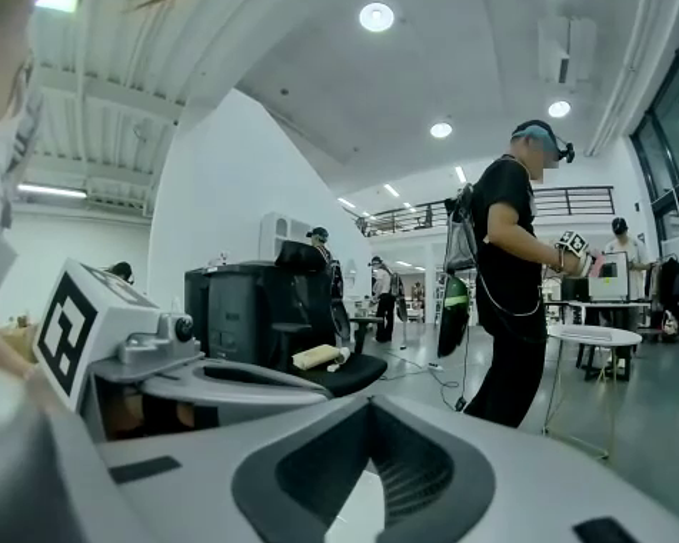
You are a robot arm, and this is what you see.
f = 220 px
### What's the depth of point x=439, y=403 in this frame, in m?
Around 1.346 m.

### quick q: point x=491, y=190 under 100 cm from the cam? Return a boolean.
true

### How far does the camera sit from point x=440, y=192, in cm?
It's roughly 669.2 cm from the lens.

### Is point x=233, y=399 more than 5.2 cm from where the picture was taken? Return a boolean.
true

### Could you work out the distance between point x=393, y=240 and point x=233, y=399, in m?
My estimate is 6.558 m.

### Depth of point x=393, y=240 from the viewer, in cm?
Point x=393, y=240 sits about 634.9 cm away.

